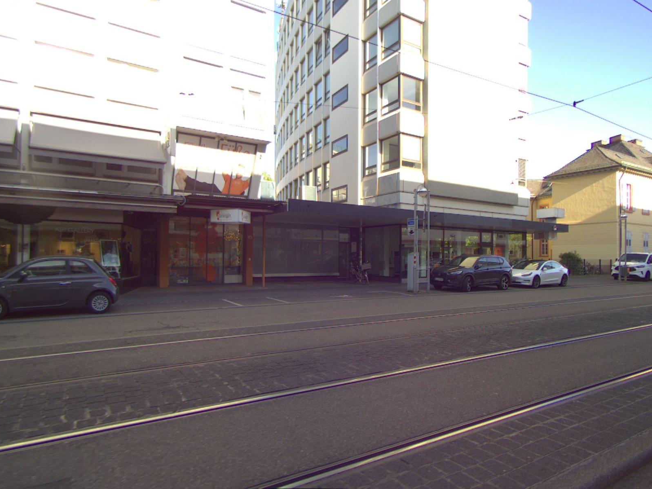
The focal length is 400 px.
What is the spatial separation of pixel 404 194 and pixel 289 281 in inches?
316

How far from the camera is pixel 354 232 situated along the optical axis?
2523 centimetres

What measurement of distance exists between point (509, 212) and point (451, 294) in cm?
1549

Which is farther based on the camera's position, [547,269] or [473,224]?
[473,224]

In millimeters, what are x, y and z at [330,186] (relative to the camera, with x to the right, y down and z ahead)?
(286, -3956, 28334)

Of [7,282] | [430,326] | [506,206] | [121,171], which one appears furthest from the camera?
[506,206]

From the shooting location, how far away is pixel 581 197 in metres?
38.1

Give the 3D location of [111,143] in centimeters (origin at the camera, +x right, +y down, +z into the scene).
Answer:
(-758, -344, 1381)

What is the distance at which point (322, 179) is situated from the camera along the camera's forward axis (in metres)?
30.1

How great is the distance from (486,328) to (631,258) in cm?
2828

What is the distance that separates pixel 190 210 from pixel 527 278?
1732 centimetres

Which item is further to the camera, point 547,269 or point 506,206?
point 506,206

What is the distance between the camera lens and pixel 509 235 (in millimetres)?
30353

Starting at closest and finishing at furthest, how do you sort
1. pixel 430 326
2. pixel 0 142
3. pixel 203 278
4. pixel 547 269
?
pixel 430 326, pixel 0 142, pixel 203 278, pixel 547 269

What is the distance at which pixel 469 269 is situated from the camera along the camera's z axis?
18911mm

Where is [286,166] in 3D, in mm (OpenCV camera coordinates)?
(-3798, -7145, 38205)

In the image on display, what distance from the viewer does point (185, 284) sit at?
57.2ft

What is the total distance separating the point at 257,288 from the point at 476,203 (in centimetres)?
1627

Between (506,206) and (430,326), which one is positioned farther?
(506,206)

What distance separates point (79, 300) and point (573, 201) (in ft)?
135

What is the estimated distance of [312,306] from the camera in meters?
11.6

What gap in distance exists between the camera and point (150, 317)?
31.4 ft

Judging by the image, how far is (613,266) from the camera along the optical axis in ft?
97.9
